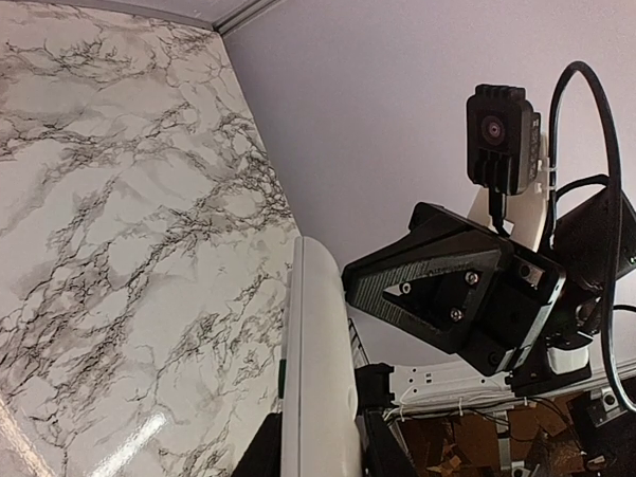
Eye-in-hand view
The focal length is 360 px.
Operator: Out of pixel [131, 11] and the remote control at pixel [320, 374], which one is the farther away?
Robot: Pixel [131, 11].
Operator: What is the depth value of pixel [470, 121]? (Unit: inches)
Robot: 6.6 inches.
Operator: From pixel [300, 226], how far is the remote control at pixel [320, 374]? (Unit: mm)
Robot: 697 millimetres.
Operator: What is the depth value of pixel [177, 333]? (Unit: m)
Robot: 0.402 metres.
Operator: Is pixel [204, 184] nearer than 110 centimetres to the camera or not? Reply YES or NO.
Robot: YES.
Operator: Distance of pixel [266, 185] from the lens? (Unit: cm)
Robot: 66.8 centimetres.
